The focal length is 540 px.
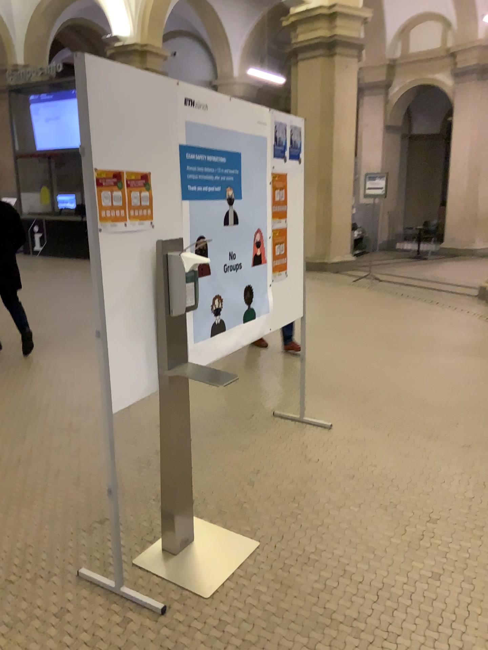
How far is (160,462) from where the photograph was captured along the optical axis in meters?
2.27

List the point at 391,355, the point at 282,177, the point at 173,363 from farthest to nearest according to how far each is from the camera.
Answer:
the point at 391,355
the point at 282,177
the point at 173,363

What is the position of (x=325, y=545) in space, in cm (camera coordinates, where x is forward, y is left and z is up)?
(235, -36, -99)

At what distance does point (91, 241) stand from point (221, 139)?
940mm

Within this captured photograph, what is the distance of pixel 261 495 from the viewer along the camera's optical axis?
9.04 feet

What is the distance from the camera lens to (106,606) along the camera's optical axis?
2012mm

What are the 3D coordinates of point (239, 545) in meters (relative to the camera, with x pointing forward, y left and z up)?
(2.35, 0.02, -0.99)

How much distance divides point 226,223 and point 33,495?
5.58ft

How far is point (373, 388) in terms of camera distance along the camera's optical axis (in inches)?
166

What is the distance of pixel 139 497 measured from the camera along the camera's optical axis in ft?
8.92

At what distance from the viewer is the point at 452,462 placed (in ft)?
10.0

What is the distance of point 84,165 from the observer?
5.75ft

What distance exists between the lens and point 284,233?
3.14 meters

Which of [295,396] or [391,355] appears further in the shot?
[391,355]

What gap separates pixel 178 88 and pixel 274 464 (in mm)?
2024

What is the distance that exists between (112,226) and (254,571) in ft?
4.83

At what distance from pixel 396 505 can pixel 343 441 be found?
2.36 ft

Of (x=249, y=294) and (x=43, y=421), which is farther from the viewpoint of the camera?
(x=43, y=421)

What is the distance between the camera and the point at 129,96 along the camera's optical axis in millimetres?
1874

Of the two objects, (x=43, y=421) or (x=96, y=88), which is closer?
(x=96, y=88)

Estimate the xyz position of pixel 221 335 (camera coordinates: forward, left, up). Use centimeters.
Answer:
(262, 11, -8)

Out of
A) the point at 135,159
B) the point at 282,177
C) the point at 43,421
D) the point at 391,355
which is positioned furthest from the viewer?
the point at 391,355

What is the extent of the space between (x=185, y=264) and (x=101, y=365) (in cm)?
49
